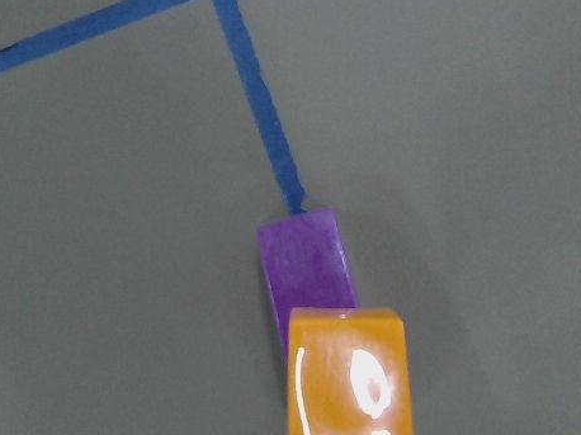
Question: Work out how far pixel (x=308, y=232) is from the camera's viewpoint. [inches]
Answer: 8.9 in.

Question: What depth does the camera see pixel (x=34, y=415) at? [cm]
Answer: 25.6 cm.

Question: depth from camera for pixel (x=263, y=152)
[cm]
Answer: 24.6 cm.

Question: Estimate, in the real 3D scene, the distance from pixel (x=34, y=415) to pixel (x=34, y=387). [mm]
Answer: 12 mm.

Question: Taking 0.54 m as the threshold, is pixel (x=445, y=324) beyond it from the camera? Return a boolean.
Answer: False

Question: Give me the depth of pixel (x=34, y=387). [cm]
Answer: 25.6 cm.

